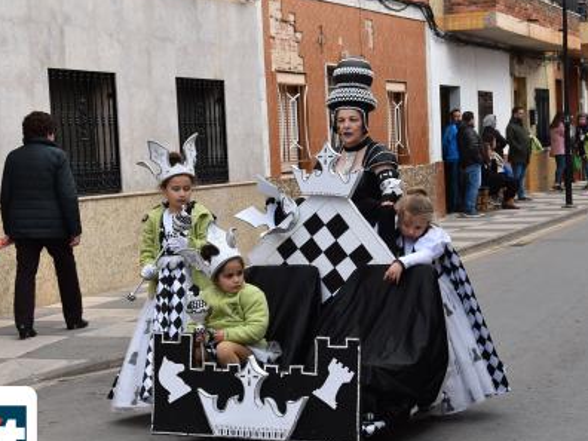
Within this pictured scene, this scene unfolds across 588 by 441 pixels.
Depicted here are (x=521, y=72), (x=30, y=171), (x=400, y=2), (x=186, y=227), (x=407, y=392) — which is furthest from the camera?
(x=521, y=72)

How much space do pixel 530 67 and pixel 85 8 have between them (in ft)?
62.6

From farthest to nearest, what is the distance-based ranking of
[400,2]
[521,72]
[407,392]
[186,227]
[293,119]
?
[521,72]
[400,2]
[293,119]
[186,227]
[407,392]

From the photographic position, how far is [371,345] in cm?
600

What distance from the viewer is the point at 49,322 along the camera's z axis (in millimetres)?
10574

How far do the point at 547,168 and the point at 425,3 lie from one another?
29.9ft

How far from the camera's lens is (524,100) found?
97.6 feet

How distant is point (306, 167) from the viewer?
18.1 meters

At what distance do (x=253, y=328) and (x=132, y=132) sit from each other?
320 inches

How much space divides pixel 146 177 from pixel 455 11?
11.1m

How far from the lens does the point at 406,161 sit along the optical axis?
2172 cm

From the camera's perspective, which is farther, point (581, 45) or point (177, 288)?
point (581, 45)

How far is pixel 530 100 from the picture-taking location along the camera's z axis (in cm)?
3005

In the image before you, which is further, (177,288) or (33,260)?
(33,260)

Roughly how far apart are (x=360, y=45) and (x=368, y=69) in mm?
13210

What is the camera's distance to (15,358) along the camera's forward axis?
882cm

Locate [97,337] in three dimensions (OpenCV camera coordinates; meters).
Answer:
(-1.55, 0.92, 9.61)

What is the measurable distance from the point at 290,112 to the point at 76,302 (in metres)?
8.28

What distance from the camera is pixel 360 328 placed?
6.07 meters

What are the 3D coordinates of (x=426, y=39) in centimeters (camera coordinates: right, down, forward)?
(249, -339, 2263)

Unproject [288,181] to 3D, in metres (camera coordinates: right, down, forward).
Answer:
(-0.07, -0.53, 16.79)

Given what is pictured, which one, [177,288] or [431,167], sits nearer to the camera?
[177,288]

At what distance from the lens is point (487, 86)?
86.1ft
